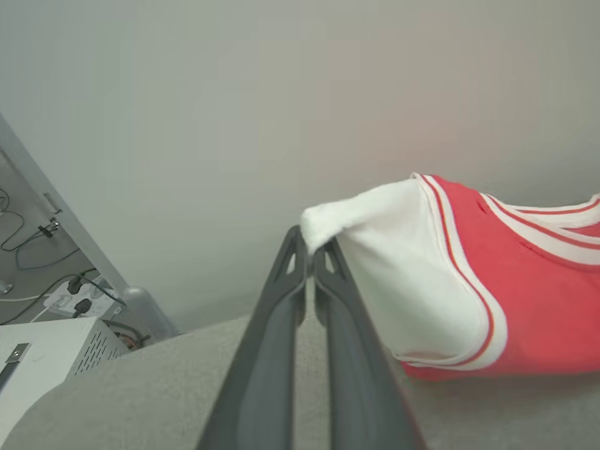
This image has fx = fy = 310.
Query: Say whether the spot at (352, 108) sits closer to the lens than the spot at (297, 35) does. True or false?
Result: false
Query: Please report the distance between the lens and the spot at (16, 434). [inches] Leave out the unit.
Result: 10.9
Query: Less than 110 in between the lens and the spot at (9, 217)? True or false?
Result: true
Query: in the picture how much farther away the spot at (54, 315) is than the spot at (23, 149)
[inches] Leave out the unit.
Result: 18.0
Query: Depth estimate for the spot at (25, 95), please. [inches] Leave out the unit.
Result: 12.9
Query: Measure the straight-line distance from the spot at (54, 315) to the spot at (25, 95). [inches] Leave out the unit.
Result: 28.7
